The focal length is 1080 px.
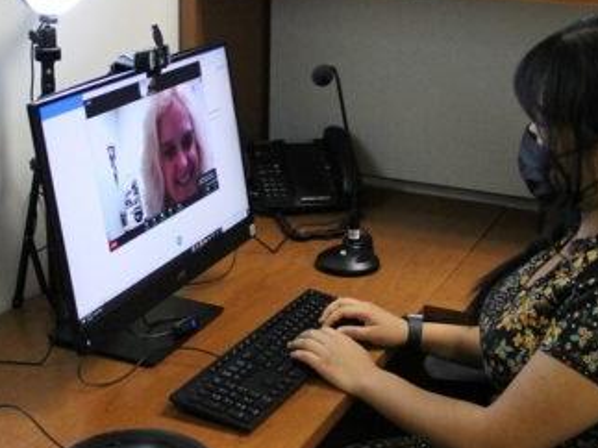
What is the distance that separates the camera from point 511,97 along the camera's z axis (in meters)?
2.30

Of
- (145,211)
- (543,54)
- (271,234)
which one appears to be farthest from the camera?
(271,234)

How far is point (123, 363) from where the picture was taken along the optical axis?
157 cm

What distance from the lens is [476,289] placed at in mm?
1789

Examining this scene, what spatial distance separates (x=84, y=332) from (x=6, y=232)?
382 mm

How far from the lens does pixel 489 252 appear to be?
6.89 feet

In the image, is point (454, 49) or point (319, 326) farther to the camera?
point (454, 49)

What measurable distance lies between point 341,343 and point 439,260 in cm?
53

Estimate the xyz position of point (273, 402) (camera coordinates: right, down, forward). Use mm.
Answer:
(-34, 236, 1436)

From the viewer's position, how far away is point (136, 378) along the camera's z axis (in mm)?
1528

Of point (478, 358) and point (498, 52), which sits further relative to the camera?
point (498, 52)

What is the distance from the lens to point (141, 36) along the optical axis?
2.05 m

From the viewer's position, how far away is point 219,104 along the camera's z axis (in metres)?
1.81

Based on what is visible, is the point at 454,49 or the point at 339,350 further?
the point at 454,49

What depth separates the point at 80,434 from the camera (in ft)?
4.52

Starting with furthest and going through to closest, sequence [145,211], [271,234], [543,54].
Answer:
[271,234], [145,211], [543,54]

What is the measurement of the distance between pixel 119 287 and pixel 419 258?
28.1 inches

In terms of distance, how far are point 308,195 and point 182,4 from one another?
468mm

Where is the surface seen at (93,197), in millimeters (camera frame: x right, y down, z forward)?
(-273, -36, 1452)

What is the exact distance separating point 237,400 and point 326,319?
0.28 metres

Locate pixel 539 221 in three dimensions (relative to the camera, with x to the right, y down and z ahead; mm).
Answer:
(503, -6, 2226)

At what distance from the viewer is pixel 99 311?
147cm

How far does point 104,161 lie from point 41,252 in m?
0.38
